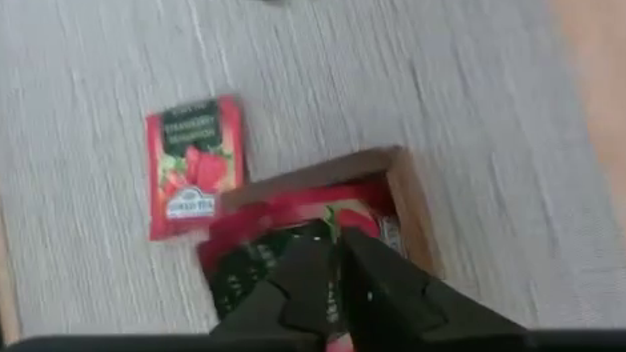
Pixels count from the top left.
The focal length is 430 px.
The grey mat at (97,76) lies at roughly 26.5cm from the camera.
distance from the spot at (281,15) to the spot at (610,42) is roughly 15.0cm
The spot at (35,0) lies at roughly 28.0cm from the camera.
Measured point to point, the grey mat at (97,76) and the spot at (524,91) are 24.2cm apart.
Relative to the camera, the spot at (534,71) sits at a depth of 19.2cm.
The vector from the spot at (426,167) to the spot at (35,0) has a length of 28.1cm.
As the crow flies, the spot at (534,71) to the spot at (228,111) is 15.0cm.
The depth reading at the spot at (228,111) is 23.5cm.
